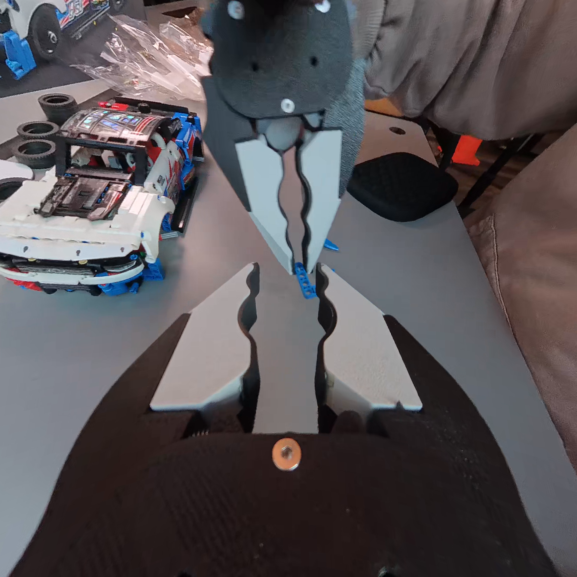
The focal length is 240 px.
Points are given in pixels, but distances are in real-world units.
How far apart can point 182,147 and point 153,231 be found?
14.0 centimetres

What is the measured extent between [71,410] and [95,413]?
138 mm

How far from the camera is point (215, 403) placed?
64 mm

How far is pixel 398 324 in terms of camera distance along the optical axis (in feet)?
0.295

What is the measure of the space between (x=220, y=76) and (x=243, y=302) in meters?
0.116

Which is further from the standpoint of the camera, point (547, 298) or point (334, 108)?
point (547, 298)

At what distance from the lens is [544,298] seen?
0.220 metres

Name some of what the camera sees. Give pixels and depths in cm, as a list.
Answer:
- blue beam (305, 282): 19.9 cm

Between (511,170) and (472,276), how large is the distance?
281.6cm

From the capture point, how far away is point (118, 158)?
27.1cm

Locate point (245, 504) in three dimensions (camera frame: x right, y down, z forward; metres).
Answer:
(-0.008, 0.039, 0.043)

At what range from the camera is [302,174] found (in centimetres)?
15.6

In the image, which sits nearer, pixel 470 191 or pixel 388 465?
pixel 388 465

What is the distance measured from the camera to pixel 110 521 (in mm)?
41

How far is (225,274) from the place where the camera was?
235 millimetres

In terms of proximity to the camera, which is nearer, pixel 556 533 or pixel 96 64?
pixel 556 533

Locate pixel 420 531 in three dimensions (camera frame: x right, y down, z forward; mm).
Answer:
(22, 41, 41)

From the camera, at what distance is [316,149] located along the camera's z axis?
0.489ft
